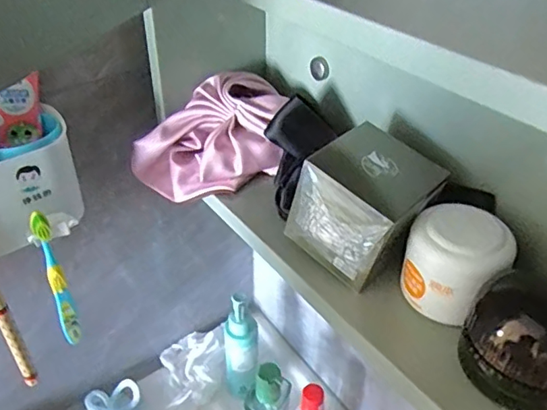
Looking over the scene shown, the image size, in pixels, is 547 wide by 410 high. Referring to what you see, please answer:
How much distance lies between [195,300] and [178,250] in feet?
0.30

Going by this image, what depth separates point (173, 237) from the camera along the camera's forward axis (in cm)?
60.7

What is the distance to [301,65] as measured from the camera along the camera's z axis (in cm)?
44.2

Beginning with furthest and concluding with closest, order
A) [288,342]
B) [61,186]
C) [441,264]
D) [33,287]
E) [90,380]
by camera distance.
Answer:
[288,342]
[90,380]
[33,287]
[61,186]
[441,264]

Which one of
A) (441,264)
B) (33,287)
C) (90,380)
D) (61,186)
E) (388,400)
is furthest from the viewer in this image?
(90,380)

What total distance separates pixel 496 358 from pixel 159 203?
37.8 cm

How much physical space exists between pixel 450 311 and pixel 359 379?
0.32 meters

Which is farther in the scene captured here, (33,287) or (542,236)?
(33,287)

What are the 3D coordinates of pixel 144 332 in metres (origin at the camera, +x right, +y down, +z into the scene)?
(-0.162, 0.159, 0.656)

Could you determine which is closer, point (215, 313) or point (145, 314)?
point (145, 314)

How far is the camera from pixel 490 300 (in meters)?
0.29

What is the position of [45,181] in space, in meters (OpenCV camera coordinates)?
(-0.175, -0.018, 0.396)

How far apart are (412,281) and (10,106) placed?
325 millimetres

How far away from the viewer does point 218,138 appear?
432 millimetres

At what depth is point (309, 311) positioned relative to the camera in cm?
64.3

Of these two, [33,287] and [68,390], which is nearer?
[33,287]

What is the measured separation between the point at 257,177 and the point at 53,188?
0.17 metres

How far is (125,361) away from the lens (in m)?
0.66

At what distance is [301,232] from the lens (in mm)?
358

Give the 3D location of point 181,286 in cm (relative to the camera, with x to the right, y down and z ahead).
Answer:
(-11.5, 10.2, 65.4)

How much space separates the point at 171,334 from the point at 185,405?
9.3 cm

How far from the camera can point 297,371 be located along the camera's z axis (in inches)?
27.24

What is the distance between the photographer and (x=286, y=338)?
70.8 cm
